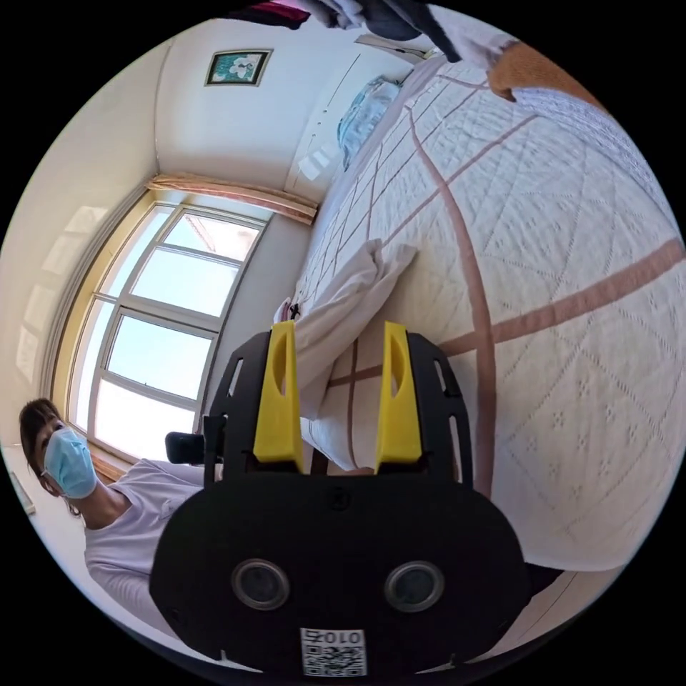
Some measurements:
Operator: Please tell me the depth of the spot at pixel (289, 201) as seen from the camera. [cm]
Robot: 170.5 centimeters
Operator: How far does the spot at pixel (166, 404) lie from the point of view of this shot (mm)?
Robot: 1263 millimeters
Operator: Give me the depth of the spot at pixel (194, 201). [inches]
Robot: 61.8 inches
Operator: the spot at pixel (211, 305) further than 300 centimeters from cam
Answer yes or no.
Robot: no
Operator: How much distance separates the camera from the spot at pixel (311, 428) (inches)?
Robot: 15.5 inches
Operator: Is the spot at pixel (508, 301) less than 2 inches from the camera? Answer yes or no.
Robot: no
